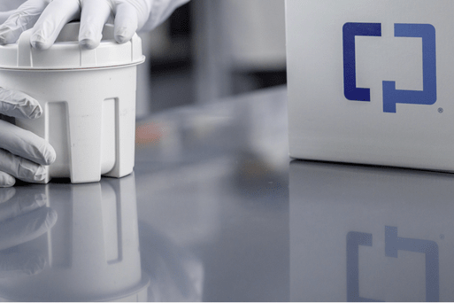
- how far away is point x=72, y=109 from the camera in this shot
- approximately 33.8in
- Checking: how far is the white plastic container at pixel x=76, y=98 from my camera right now?
- approximately 33.8in
- The container lid at pixel x=64, y=51 is how far from the camera?
- approximately 33.3in
- I want to know how far point x=303, y=16 is from the camera.
- approximately 36.8in
- What depth would a depth sensor at the camera report for point x=386, y=38?
- approximately 35.2in
